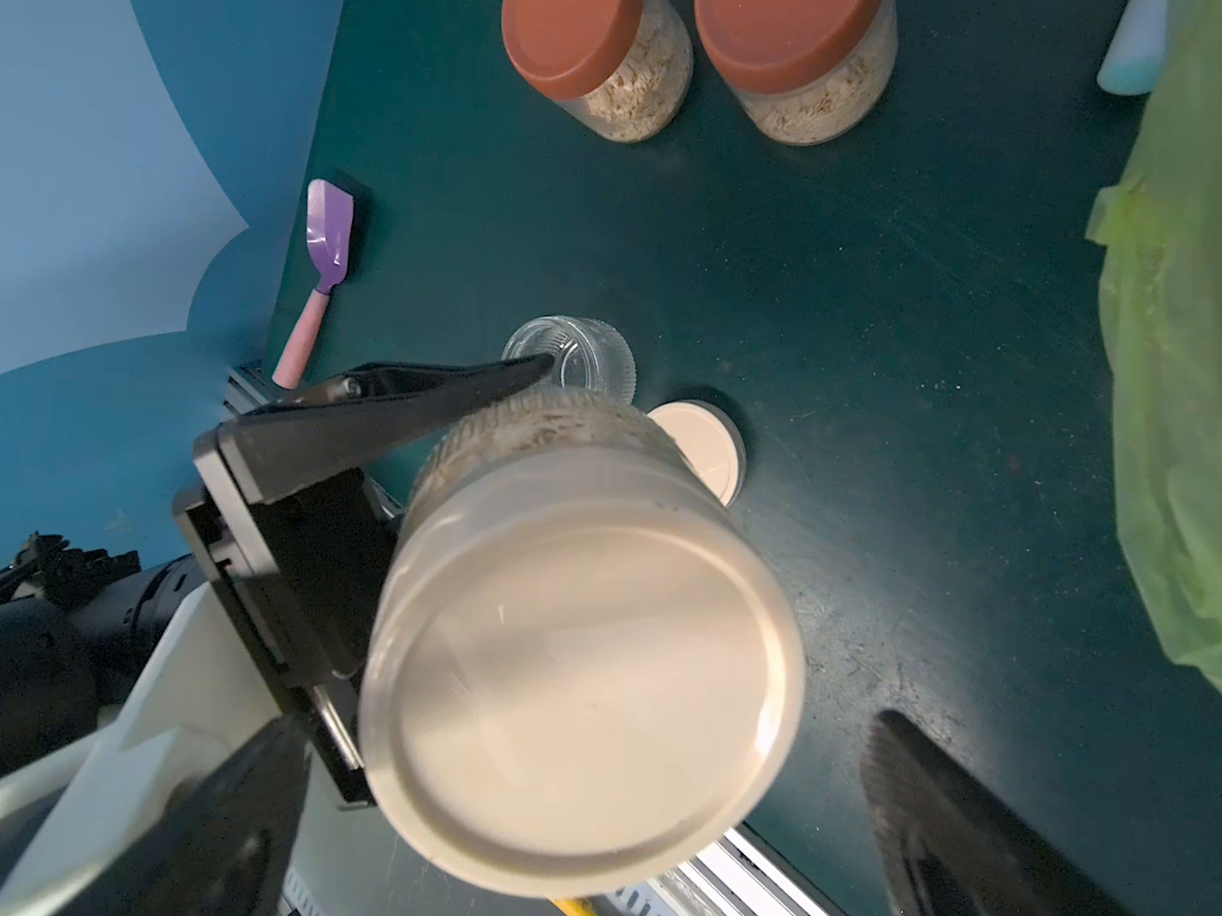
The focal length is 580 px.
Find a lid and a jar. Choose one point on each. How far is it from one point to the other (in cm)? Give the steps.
Lid: at (788, 2), depth ~ 25.3 cm
Jar: at (599, 48), depth ~ 30.6 cm
Offset in the image plane ~ 8.1 cm
Depth offset = 30.6 - 25.3 = 5.3 cm
Distance = sqrt(offset in the image plane**2 + depth offset**2) = sqrt(8.1**2 + 5.3**2) = 9.7 cm
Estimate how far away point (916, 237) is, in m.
0.330
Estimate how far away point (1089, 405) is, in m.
0.295
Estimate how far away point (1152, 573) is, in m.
0.145
